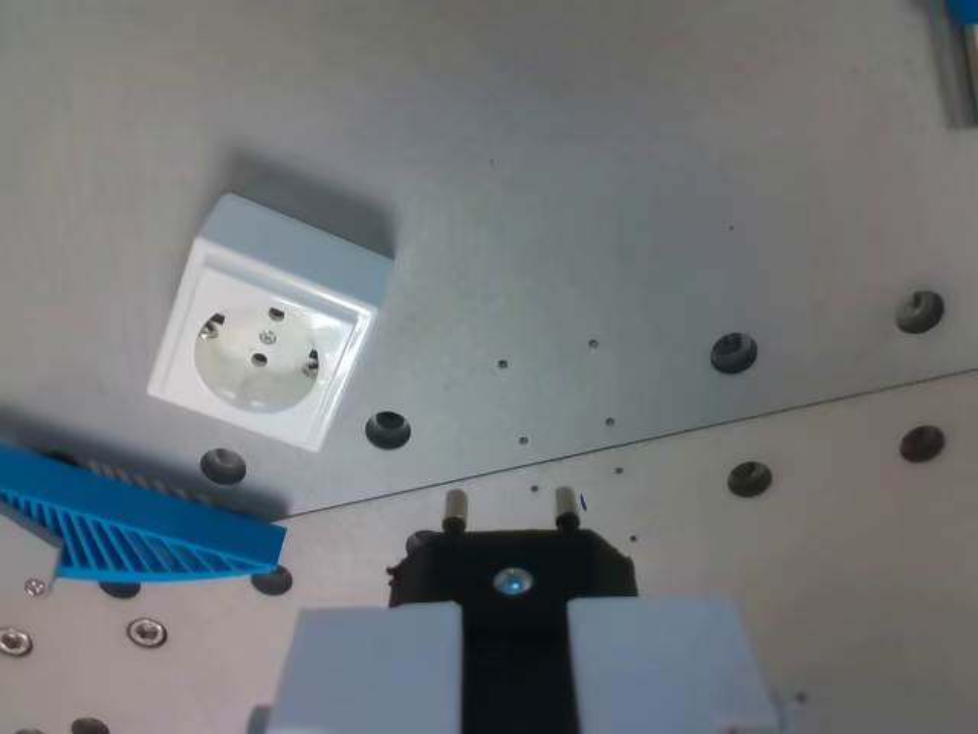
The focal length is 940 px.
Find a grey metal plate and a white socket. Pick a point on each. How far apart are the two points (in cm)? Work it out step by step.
Grey metal plate: pixel (650, 176), depth: about 32.9 cm
White socket: pixel (277, 306), depth: about 29.5 cm
Difference in the image plane: about 13.0 cm
Depth difference = 32.9 - 29.5 = 3.4 cm
Total distance = sqrt(difference in the image plane^2 + depth difference^2) = sqrt(13.0^2 + 3.4^2) = 13.4 cm
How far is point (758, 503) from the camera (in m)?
0.395
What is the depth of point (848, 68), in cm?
31.6
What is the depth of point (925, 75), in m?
0.318
